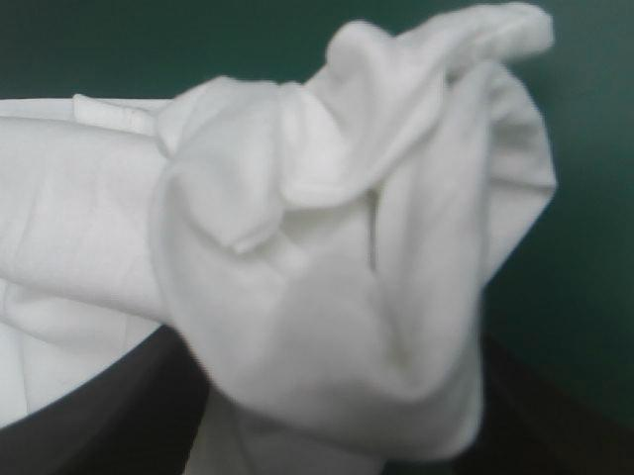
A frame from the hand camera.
Compared to the surface at (185, 422), how much farther from the lens is the surface at (28, 96)? Roughly is fine. 9 cm, approximately.
Of the surface at (536, 377) and the surface at (581, 273), is the latter farther from the camera? yes
What's the spatial distance between the surface at (581, 273) and the surface at (185, 422)? Roughly is fine. I get 9 cm.
How far are the surface at (28, 96) and the surface at (487, 302) from each other? Roughly is fine. That's roughly 19 cm.
